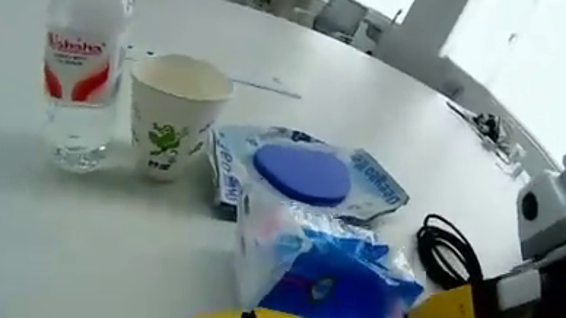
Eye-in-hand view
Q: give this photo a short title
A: everyday items on a white table
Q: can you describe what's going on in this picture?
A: a white table holds a clear bottle with a red and white label, a paper cup with a green design, and a couple of blue and white plastic packs. a coiled black cable lies off to the right. the view is tilted and a bit blurry, with more clutter in the background.
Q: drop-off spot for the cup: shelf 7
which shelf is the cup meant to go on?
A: the cup should go on shelf 7.
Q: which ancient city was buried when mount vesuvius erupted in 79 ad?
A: pompeii
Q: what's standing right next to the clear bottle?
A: a paper cup
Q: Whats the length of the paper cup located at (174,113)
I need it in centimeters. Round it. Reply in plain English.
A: It measures roughly 9 centimetres.
